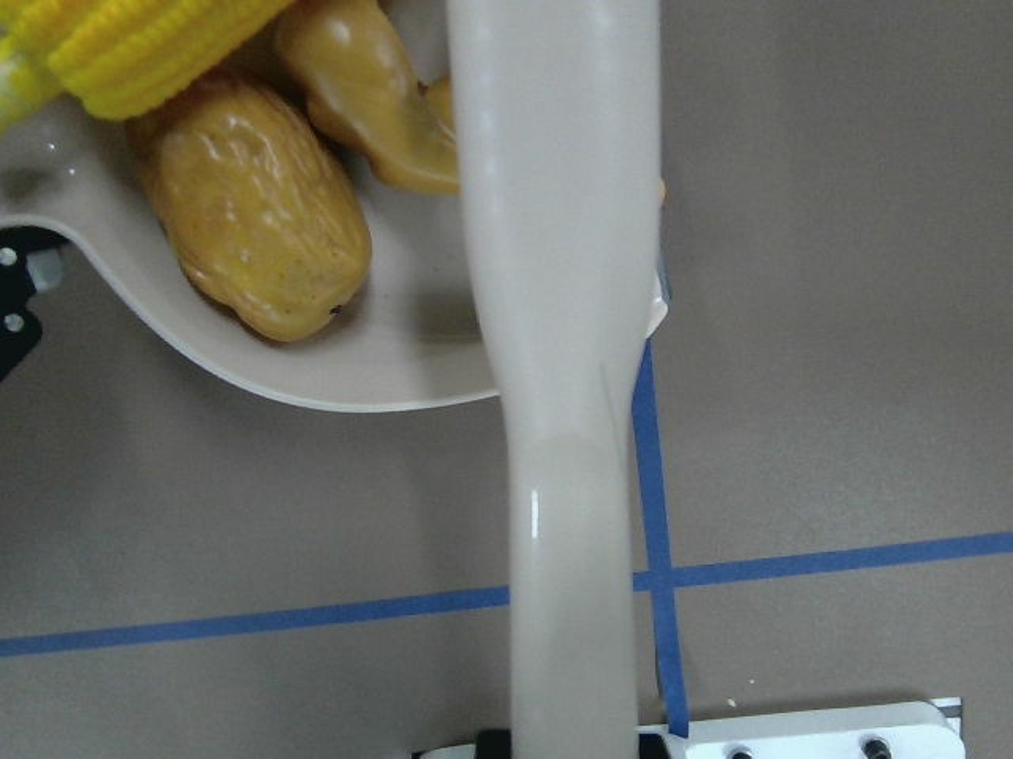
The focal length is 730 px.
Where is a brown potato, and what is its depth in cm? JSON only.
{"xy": [255, 204], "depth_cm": 22.0}
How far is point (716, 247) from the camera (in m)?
0.28
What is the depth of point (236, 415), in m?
0.31
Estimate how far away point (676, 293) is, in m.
0.28
